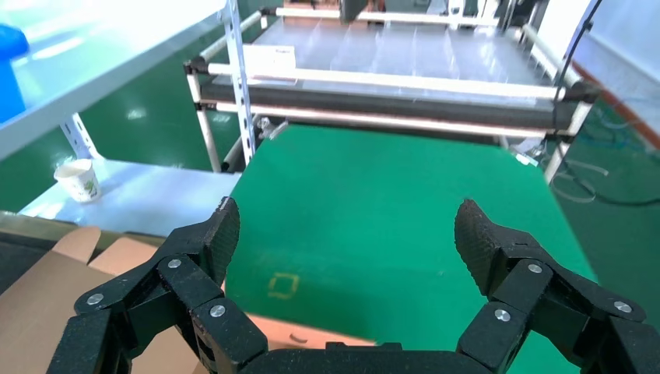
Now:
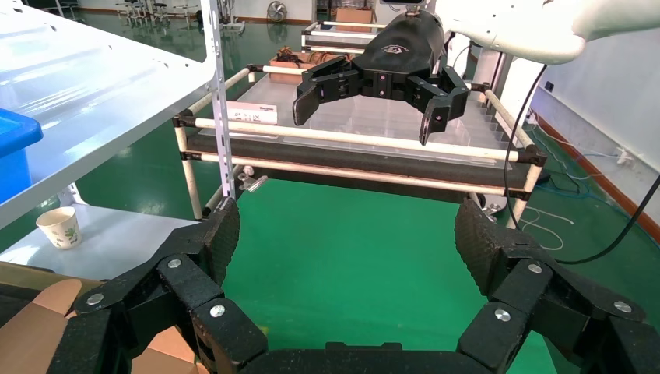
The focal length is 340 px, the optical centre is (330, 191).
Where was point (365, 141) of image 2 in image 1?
[392, 83]
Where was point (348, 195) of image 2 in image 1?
[376, 140]
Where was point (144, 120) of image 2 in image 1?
[152, 48]
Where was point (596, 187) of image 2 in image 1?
[635, 135]
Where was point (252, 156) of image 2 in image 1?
[270, 103]
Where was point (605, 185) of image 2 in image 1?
[647, 132]
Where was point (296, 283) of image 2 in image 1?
[325, 231]
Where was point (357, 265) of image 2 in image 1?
[390, 211]
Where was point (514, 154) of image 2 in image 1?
[561, 91]
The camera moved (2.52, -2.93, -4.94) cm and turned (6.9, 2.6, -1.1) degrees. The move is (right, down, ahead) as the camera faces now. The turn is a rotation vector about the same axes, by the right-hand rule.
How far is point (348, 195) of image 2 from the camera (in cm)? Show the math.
Match in image 1: (376, 140)
Lens distortion: small
With the camera's turn undone = (376, 140) rotated by (-6.9, -2.6, 1.1) degrees = (361, 182)
Parallax in x = 361 - 348 = 13 px
Pixels from centre = 361 - 330 = 31 px
Depth = (focal length × move right - pixels from centre × move ahead) / parallax = (340 × 2.52 - 31 × (-4.94)) / 13 = (856.8 - (-153.14)) / 13 = 1009.94 / 13 = 77.7 cm
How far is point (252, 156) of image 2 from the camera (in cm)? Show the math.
Match in image 1: (270, 103)
Lens distortion: small
With the camera's turn undone = (270, 103) rotated by (-6.9, -2.6, 1.1) degrees = (257, 144)
Parallax in y = 144 - 156 = -12 px
Pixels from centre = 144 - 191 = -47 px
Depth = (focal length × move down - pixels from centre × move ahead) / parallax = (340 × (-2.93) - (-47) × (-4.94)) / (-12) = (-996.2 - 232.18) / (-12) = -1228.38 / (-12) = 102.4 cm
